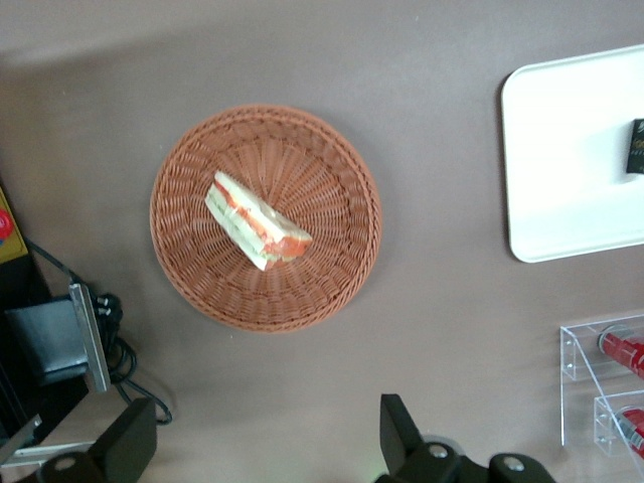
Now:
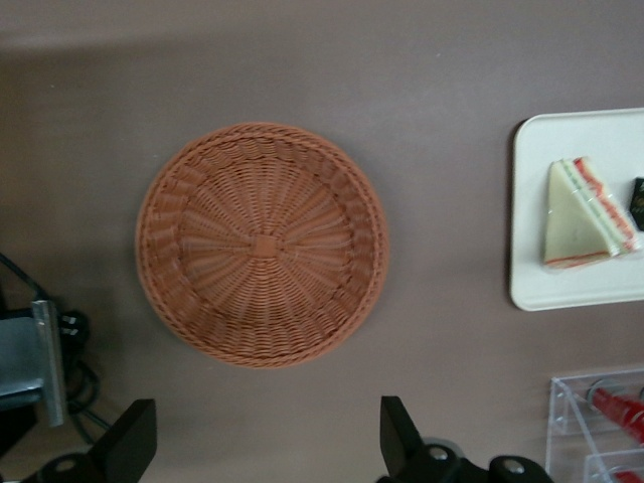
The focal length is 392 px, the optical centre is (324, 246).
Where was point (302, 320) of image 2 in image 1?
[309, 287]
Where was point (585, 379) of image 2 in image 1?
[595, 326]
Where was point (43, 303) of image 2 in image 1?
[78, 287]
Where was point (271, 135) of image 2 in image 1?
[260, 116]
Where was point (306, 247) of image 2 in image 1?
[306, 218]
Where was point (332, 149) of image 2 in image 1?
[318, 123]
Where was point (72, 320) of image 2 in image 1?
[106, 301]
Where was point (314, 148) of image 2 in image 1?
[301, 124]
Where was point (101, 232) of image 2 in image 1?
[121, 221]
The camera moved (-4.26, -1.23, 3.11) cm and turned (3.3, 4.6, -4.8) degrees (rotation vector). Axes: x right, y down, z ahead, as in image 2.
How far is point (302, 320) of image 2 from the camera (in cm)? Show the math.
Match in image 1: (309, 287)
Lens distortion: small
Corrected for the turn = (309, 287) rotated by (-3.3, -4.6, 4.8) degrees = (273, 308)
Parallax in x = 273 - 302 = -29 px
Pixels from centre = 273 - 324 = -51 px
Depth = (focal length * move right - pixels from centre * move ahead) / parallax = (392 * (-4.26) - (-51) * 3.11) / (-29) = (-1669.92 - (-158.61)) / (-29) = -1511.31 / (-29) = 52.1 cm
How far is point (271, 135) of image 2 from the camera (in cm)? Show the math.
Match in image 1: (260, 116)
Lens distortion: small
Corrected for the turn = (260, 116) rotated by (-3.3, -4.6, 4.8) degrees = (239, 133)
Parallax in x = 239 - 271 = -32 px
Pixels from centre = 239 - 324 = -85 px
Depth = (focal length * move right - pixels from centre * move ahead) / parallax = (392 * (-4.26) - (-85) * 3.11) / (-32) = (-1669.92 - (-264.35)) / (-32) = -1405.57 / (-32) = 43.9 cm
